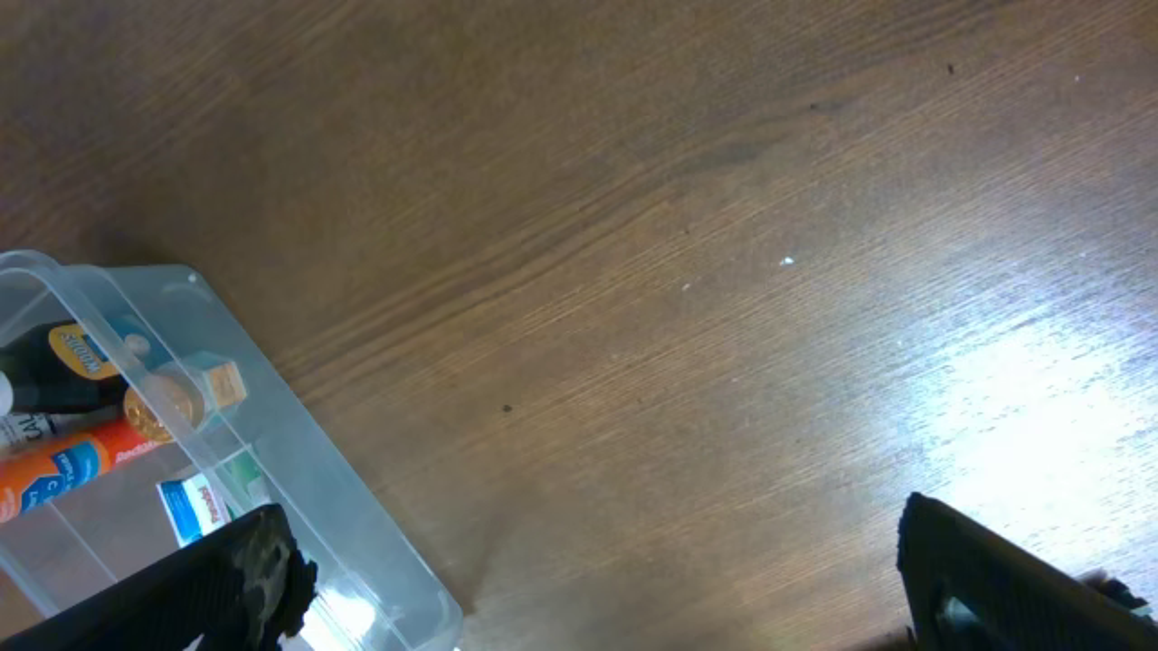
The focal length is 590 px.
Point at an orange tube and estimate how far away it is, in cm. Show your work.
Pixel: (78, 458)
Edge pixels: (61, 439), (81, 483)
Span in pixels = √((81 − 61)² + (483 − 439)²) = 48 px
Real span ≈ 2.5 cm
Depth = focal length × real span ÷ span in pixels = 590 × 2.5 ÷ 48 = 30.7 cm
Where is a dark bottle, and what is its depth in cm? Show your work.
Pixel: (62, 378)
Edge pixels: (61, 322), (63, 413)
Span in pixels = √((63 − 61)² + (413 − 322)²) = 91 px
Real span ≈ 4.8 cm
Depth = focal length × real span ÷ span in pixels = 590 × 4.8 ÷ 91 = 31.1 cm
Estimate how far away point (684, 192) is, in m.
0.32
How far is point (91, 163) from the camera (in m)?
0.35
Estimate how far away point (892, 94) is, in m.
0.30
